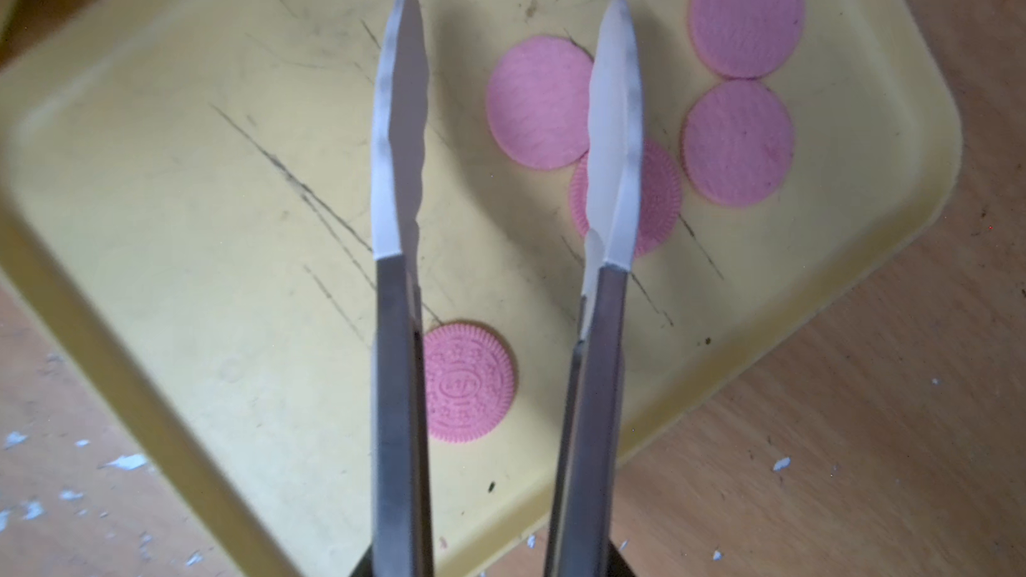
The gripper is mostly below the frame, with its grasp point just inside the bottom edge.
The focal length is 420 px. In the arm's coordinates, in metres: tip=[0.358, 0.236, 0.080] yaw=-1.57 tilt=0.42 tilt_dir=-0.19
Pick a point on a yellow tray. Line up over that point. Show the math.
Yellow tray: pixel (133, 206)
Going straight down, the gripper lands at: (466, 447)
Gap right in the image ≈ -0.119 m
Gap up in the image ≈ 0.082 m
Image right, in the arm's axes = (cos(yaw), sin(yaw)) = (cos(-1.57), sin(-1.57)) = (0.001, -1.000)
Image up, in the arm's axes = (-sin(yaw), cos(yaw)) = (1.000, 0.001)
Move = gap right × image right + gap up × image up = -0.119 × (0.001, -1.000) + 0.082 × (1.000, 0.001) = (0.082, 0.119) m
New position = tip + move = (0.358, 0.236) + (0.082, 0.119) = (0.440, 0.355) m
Length of the move = √(0.082² + 0.119²) = 0.145 m
Lined up already (within 0.02 m)? 0.145 ≥ 0.02, so no
